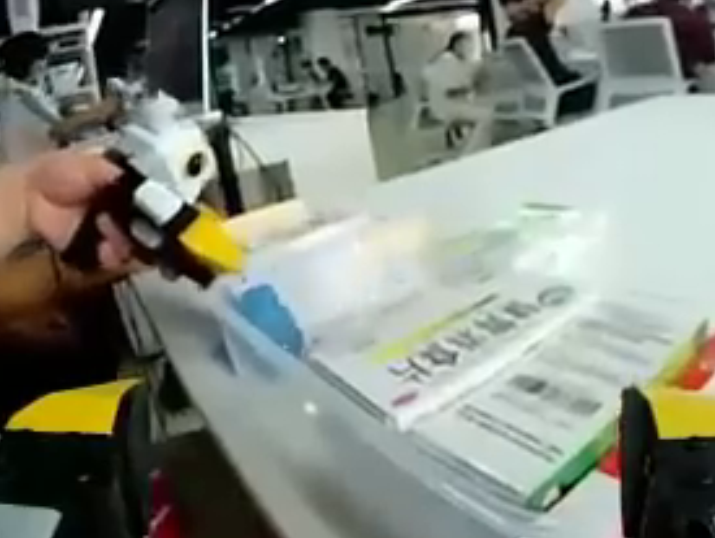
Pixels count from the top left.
I need the actual distance from pixel (128, 495) to pixel (713, 305), not the on-screen one. Use millimetres. Spell it out. -> three hundred seventeen millimetres
Between pixel (713, 305) and pixel (469, 352), what's closest to the camera? -> pixel (469, 352)
Work out how much farther pixel (432, 16) lies from the camera than pixel (128, 495) does. Use millimetres. Spell it out. -> four thousand five hundred thirty-four millimetres
What's the distance to pixel (560, 448) from the camera position (millimetres)? Spell it out. -> one hundred fifty millimetres
Could you tell me how far apart pixel (318, 14) and pixel (469, 352) really are (millimetres)? Spell it out. -> five thousand sixty-five millimetres
From pixel (201, 22), how far is pixel (560, 448) (millimetres)? Spell it out. -> seven hundred seventy millimetres
How much distance separates the camera from pixel (201, 22) (millimetres)? Spell it out. -> seven hundred thirty-one millimetres
